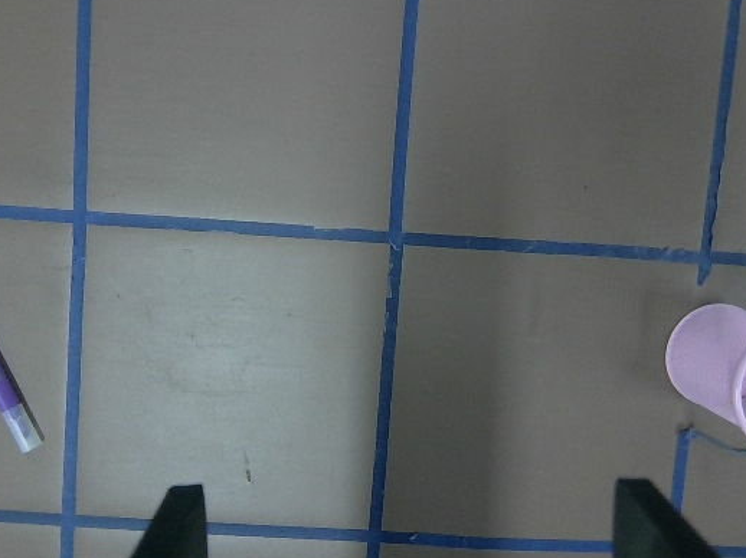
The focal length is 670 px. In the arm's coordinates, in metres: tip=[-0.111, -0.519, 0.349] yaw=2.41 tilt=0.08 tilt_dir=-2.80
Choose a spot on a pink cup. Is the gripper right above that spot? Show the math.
Pink cup: at (739, 363)
Going straight down, the gripper lands at: (356, 311)
Offset right in the picture ≈ 0.242 m
Offset up in the picture ≈ -0.027 m
Picture right, in the arm's axes = (cos(yaw), sin(yaw)) = (cos(2.41), sin(2.41)) = (-0.744, 0.668)
Picture up, in the arm's axes = (-sin(yaw), cos(yaw)) = (-0.668, -0.744)
Move = offset right · picture right + offset up · picture up = 0.242 · (-0.744, 0.668) + (-0.027) · (-0.668, -0.744) = (-0.162, 0.182) m
New position = tip + move = (-0.111, -0.519) + (-0.162, 0.182) = (-0.273, -0.337) m
Distance to move = √((-0.162)² + 0.182²) = 0.244 m
Lined up (within 0.02 m)? 0.244 ≥ 0.02, so no
